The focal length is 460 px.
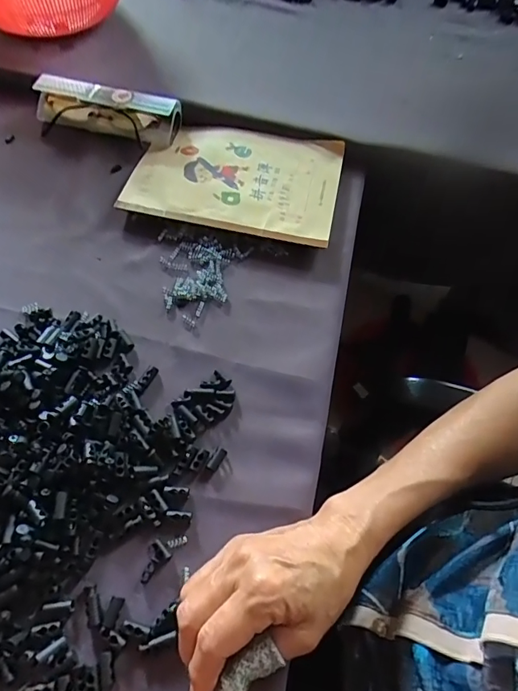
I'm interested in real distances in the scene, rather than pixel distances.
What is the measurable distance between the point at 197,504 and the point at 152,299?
18.4 cm

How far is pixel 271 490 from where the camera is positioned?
341mm

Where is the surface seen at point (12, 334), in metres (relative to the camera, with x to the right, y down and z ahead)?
(-0.206, -0.009, 0.381)

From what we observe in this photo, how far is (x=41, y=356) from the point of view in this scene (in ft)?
1.20

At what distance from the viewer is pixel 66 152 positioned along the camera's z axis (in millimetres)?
493

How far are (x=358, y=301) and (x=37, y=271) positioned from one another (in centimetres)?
55.3

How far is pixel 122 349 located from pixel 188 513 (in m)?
0.14

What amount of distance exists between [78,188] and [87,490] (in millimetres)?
314

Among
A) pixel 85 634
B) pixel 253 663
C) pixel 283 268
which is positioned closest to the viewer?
pixel 253 663

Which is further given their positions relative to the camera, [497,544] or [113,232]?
[113,232]

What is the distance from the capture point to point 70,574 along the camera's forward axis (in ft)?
1.00

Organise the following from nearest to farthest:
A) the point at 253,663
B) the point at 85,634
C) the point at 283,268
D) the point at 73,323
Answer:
the point at 253,663 < the point at 85,634 < the point at 73,323 < the point at 283,268

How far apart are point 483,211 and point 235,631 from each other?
48.3cm

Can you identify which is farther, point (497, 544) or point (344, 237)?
point (344, 237)

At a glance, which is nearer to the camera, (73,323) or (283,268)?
(73,323)

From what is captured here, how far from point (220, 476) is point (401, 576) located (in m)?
0.15

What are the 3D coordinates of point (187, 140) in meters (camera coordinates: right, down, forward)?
(-0.078, -0.224, 0.498)

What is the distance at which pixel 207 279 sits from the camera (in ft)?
1.38

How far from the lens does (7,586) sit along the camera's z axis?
0.29 meters

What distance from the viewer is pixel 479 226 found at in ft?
1.74

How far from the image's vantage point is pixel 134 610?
30.1 centimetres

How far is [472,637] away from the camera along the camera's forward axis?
0.900 ft

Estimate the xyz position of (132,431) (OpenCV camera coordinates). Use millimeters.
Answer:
(-97, 66, 349)
